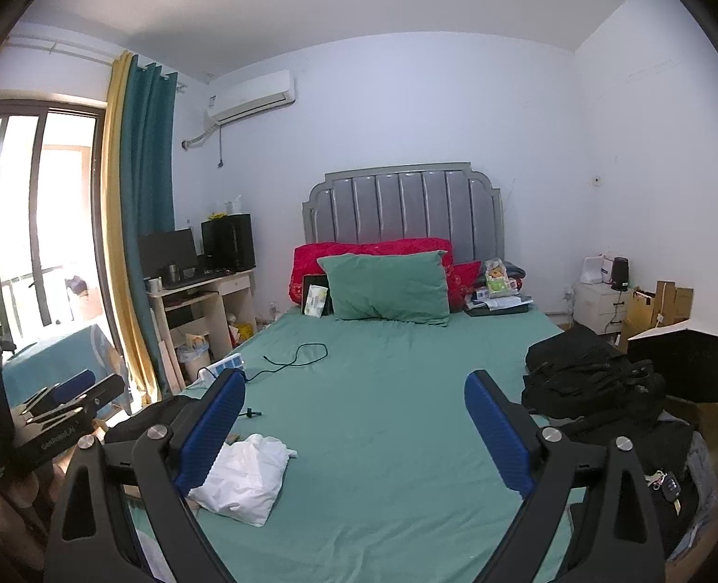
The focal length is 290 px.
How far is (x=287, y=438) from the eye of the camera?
64.9 centimetres

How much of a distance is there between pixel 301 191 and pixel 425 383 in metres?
1.816

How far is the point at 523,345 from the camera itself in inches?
39.55

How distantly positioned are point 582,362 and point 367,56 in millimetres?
2519

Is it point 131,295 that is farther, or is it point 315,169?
point 315,169

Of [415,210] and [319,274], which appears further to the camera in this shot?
[415,210]

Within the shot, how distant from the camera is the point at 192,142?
2098mm

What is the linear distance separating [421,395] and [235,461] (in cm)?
54.0

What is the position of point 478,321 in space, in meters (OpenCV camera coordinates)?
(0.583, 0.146, 1.323)

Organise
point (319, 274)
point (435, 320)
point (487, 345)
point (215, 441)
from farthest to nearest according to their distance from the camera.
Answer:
point (319, 274) > point (435, 320) > point (487, 345) > point (215, 441)

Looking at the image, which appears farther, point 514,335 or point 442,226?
point 442,226

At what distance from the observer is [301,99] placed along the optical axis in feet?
6.561

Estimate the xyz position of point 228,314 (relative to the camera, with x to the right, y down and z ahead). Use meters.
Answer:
(-1.087, 0.193, 2.243)

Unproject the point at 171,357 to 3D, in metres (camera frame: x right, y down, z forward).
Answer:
(-1.253, 0.442, 1.606)

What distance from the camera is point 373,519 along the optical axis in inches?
15.80

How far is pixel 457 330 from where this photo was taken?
1254 mm

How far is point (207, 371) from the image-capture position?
903 mm

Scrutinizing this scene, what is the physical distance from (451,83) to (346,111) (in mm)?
872

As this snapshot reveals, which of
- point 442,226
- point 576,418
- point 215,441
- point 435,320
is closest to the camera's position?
point 215,441

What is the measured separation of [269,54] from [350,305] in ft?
7.966

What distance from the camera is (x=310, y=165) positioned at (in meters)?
2.104

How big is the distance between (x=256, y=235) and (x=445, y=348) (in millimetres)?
1846

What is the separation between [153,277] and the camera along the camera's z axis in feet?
5.424
